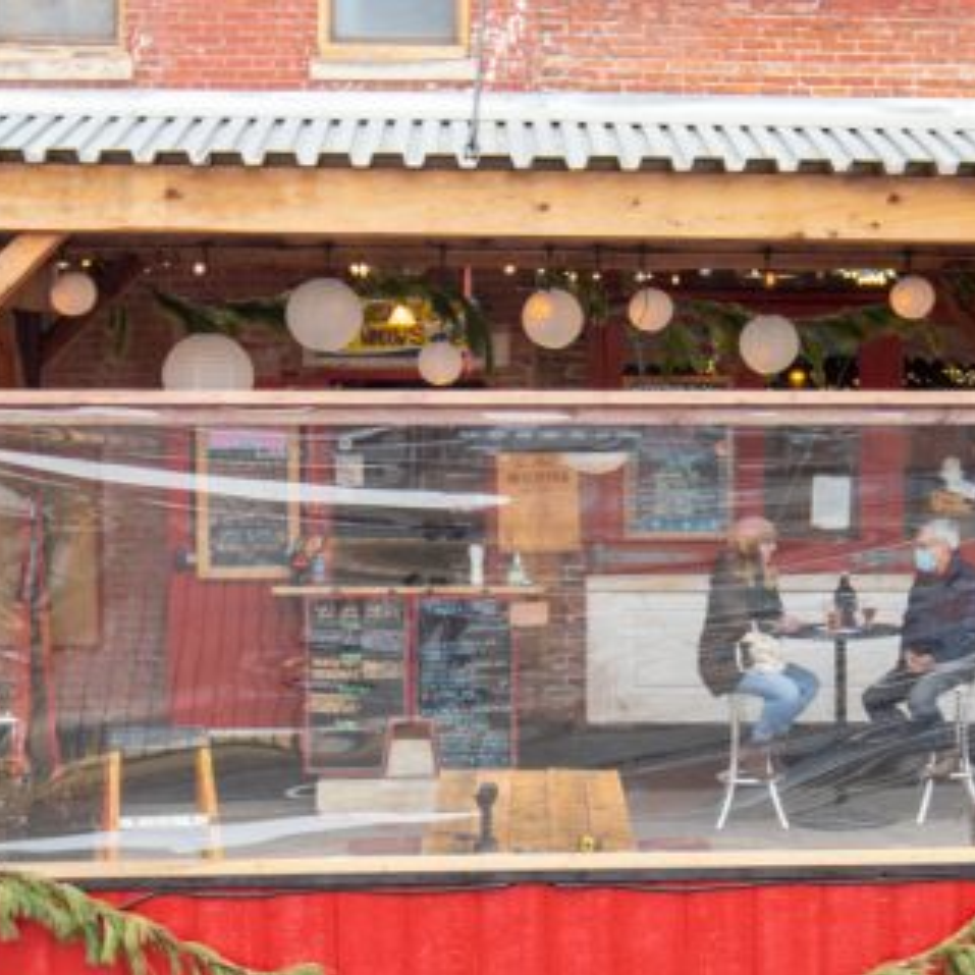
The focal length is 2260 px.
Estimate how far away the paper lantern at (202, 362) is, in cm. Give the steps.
Endpoints: (161, 364), (254, 364)
Actual size ≈ 38.4 cm
Apparent size = 254 - 161 = 93 px
Depth = focal length × actual size / apparent size = 2260 × 38.4 / 93 = 933.2 cm
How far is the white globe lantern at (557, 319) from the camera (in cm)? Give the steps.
Endpoints: (519, 319), (586, 319)
Actual size ≈ 28.9 cm
Apparent size = 586 - 519 = 67 px
Depth = focal length × actual size / apparent size = 2260 × 28.9 / 67 = 974.8 cm
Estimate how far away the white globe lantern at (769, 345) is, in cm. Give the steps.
Endpoints: (769, 313), (769, 377)
Actual size ≈ 28.7 cm
Apparent size = 377 - 313 = 64 px
Depth = focal length × actual size / apparent size = 2260 × 28.7 / 64 = 1013.5 cm
